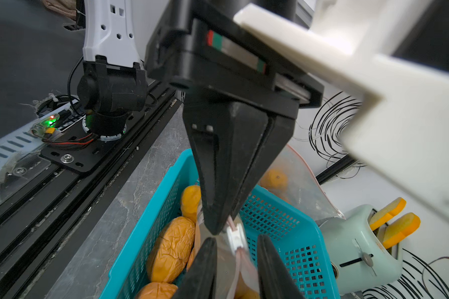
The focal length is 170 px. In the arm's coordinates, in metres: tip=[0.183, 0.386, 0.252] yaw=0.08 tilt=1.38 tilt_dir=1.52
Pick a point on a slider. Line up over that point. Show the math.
Slider: at (236, 238)
Spot straight below the gripper: (237, 243)
Offset right in the image ~ -0.005 m
Offset up in the image ~ 0.000 m
Image right, in the arm's axes = (cos(yaw), sin(yaw)) = (cos(0.08), sin(0.08)) = (0.997, 0.080)
Image up, in the arm's axes = (-sin(yaw), cos(yaw)) = (-0.080, 0.997)
Move = offset right * image right + offset up * image up = -0.005 * (0.997, 0.080) + 0.000 * (-0.080, 0.997) = (-0.005, 0.000) m
New position = tip + move = (0.183, 0.386) + (-0.005, 0.000) = (0.178, 0.386) m
Length of the move = sqrt((-0.005)**2 + 0.000**2) = 0.005 m
Lined up before moving (within 0.02 m)? 0.005 < 0.02, so yes
